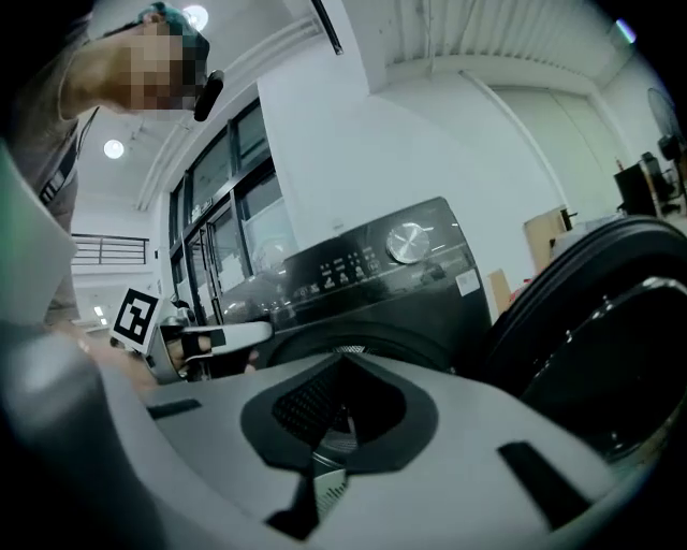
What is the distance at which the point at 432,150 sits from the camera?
94.5 centimetres

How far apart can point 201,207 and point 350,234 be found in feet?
10.533

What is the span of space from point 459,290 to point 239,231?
231.3cm

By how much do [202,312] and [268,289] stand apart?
3.145 metres

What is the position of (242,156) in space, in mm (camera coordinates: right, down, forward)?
(-1743, -2023, 2158)

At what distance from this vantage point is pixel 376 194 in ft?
3.578

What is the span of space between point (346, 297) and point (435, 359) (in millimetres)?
191

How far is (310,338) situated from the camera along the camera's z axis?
289 mm

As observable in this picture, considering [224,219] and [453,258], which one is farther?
[224,219]

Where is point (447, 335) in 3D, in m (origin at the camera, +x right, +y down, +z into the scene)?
(0.171, 0.102, 0.228)

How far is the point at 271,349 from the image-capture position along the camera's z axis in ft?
1.026

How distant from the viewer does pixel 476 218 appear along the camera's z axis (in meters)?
0.892

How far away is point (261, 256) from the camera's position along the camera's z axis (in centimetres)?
185.3

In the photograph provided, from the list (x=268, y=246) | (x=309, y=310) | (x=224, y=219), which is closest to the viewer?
(x=309, y=310)

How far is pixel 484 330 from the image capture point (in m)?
0.212

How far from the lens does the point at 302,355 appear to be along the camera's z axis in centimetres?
30.7

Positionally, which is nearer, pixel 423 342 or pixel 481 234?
pixel 423 342
